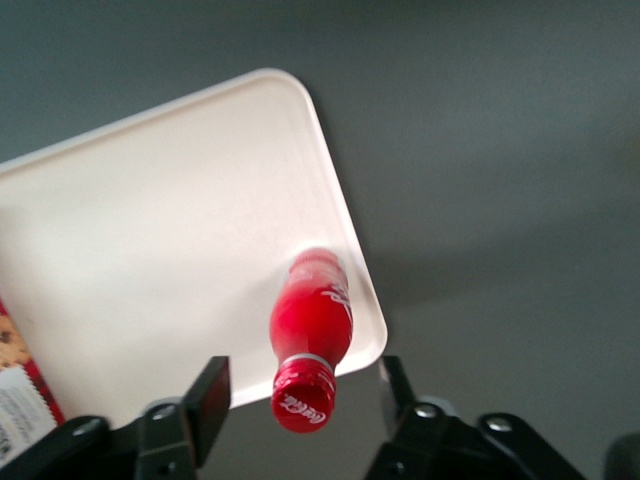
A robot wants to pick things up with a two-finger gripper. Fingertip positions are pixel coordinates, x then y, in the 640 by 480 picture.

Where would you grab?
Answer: [[270, 311], [348, 411]]

